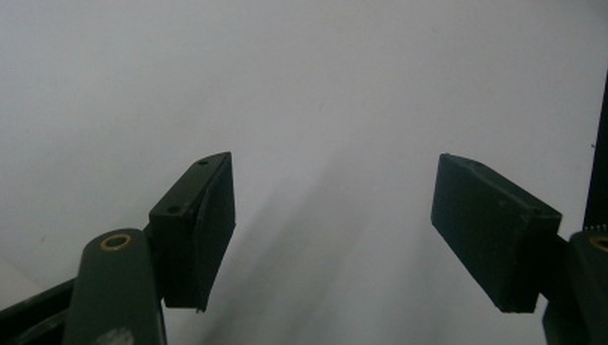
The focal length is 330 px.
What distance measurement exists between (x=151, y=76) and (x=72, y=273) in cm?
9.2

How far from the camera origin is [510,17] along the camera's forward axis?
0.704 ft

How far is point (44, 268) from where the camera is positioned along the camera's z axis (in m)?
0.112

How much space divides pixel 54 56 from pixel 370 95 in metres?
0.154

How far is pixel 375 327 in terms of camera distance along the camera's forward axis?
0.120 metres

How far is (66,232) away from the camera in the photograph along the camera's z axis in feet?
0.388

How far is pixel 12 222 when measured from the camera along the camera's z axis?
4.62 inches

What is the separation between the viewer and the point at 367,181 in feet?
0.480

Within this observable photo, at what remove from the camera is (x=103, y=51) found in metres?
0.157

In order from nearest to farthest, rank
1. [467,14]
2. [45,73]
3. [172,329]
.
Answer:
[172,329] → [45,73] → [467,14]

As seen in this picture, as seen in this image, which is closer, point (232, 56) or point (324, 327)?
point (324, 327)

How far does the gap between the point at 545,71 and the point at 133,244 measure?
0.233 m

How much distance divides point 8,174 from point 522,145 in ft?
0.761

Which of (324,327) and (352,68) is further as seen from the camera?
(352,68)

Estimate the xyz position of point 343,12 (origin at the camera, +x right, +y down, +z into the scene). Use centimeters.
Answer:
(2.4, -9.5, 19.4)

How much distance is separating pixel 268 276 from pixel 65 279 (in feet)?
0.230

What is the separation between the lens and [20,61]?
0.148 m

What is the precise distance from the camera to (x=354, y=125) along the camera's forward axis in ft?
0.521

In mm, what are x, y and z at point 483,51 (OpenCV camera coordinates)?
(108, -72, 196)

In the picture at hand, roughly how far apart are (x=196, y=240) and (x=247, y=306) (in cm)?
5.8

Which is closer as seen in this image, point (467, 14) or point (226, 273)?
point (226, 273)

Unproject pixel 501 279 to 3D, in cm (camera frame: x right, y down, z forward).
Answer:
(4.5, 2.4, 7.4)

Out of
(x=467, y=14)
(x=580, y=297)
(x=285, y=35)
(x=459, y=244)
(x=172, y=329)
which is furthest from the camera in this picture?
(x=467, y=14)
